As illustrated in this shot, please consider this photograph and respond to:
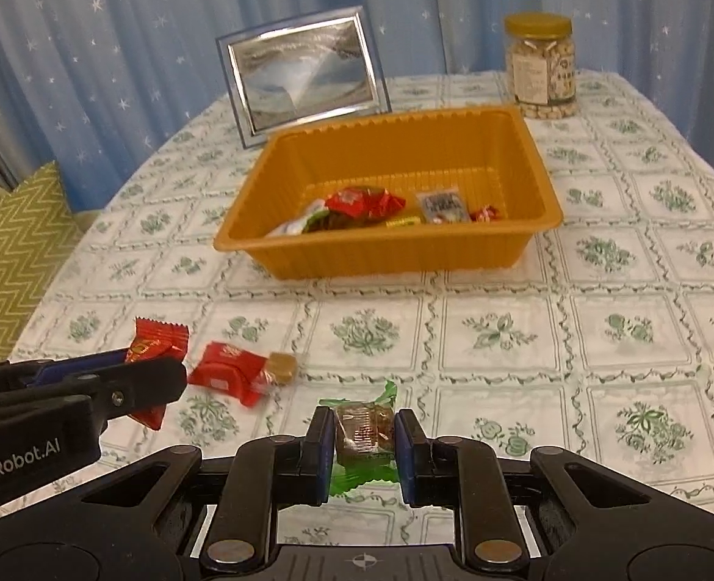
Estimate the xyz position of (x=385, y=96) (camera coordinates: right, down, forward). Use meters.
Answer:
(0.040, -0.276, 0.608)

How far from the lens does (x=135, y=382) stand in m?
0.143

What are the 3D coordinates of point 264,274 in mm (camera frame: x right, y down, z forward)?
(-85, -15, 414)

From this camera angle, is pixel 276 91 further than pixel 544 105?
Yes

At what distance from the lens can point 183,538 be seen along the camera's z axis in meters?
0.070

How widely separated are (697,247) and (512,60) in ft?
1.143

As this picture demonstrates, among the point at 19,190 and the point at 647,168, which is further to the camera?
the point at 19,190

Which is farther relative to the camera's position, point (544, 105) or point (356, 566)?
point (544, 105)

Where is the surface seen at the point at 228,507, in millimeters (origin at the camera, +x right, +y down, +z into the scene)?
(-21, 35, 66)

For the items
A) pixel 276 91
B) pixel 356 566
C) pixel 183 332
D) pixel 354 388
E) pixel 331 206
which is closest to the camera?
pixel 356 566

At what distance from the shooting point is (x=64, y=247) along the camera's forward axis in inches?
35.47

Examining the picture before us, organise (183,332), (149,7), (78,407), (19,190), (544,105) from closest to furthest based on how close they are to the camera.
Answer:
(78,407)
(183,332)
(544,105)
(149,7)
(19,190)

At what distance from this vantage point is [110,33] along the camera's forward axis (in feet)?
2.576

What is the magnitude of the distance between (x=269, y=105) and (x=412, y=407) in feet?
1.585

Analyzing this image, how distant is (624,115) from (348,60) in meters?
0.395

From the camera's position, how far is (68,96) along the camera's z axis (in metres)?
0.944

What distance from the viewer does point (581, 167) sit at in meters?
0.442

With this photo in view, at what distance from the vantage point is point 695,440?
0.696 ft

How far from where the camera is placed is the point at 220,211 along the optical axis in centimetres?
51.5

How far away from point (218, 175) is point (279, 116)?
121mm

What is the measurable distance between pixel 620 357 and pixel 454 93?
53.8 centimetres

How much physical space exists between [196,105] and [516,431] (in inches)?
37.69

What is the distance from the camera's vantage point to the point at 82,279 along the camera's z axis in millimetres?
480
